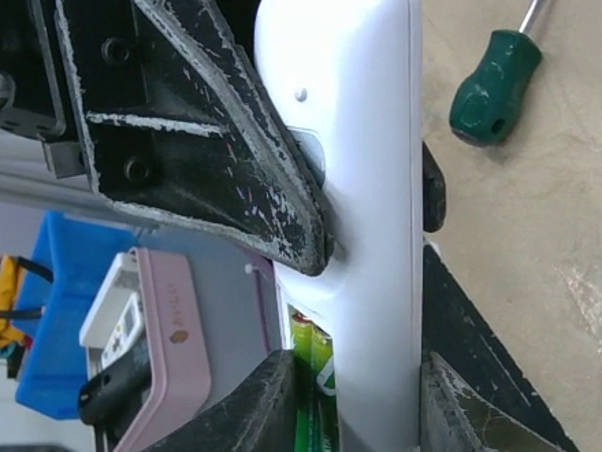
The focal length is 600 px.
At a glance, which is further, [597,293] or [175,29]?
[597,293]

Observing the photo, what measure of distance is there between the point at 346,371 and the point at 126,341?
0.580 m

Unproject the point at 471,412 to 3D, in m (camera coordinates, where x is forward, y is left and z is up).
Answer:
(0.096, -0.029, -0.031)

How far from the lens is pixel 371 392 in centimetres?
12.9

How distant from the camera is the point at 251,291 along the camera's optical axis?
53.8cm

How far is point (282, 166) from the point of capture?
11.3cm

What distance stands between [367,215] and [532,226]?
21.0 cm

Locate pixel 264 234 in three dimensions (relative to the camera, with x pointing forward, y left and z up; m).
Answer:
(0.122, 0.007, -0.002)

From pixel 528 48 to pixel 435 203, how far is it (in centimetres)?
21.9

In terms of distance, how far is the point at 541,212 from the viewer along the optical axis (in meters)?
0.292

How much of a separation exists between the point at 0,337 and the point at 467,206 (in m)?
1.049

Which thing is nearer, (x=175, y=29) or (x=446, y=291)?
(x=175, y=29)

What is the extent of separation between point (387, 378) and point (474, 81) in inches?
8.80

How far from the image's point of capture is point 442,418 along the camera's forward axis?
0.104m

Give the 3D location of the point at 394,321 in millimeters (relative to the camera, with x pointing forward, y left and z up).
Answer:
(123, -20, -20)

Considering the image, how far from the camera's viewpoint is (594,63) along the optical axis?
0.282 m

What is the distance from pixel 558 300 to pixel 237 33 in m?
0.200

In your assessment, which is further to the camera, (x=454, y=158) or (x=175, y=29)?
(x=454, y=158)

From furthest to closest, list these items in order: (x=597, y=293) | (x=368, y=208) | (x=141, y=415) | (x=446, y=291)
(x=141, y=415) > (x=446, y=291) > (x=597, y=293) > (x=368, y=208)

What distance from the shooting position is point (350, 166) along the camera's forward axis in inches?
4.39

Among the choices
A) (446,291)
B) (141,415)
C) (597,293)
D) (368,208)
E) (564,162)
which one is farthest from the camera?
(141,415)

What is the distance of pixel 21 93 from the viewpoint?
0.869 feet

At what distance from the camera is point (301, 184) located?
0.112 metres
